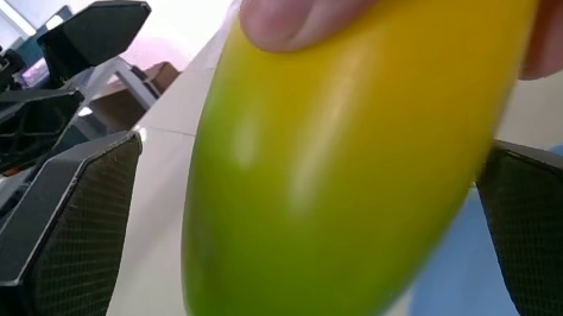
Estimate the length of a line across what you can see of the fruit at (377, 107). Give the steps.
Real span ≈ 5.2 cm
Edges: (225, 47), (487, 150)
Span in the image = √((487 - 225)² + (150 - 47)²) = 282 px
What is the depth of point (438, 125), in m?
0.073
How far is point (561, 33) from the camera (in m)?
0.090
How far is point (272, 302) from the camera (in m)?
0.080
